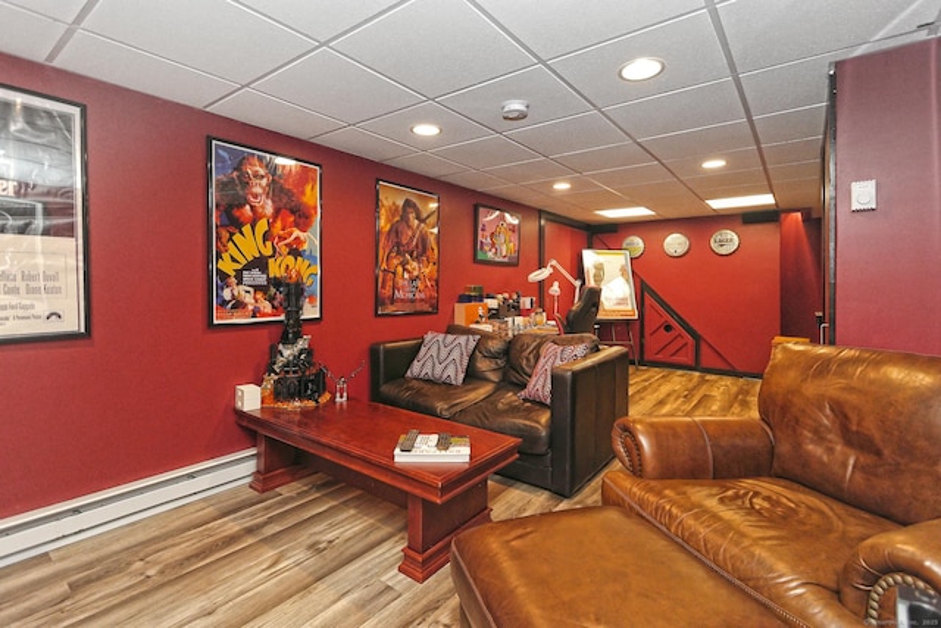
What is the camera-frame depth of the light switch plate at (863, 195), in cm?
206.2
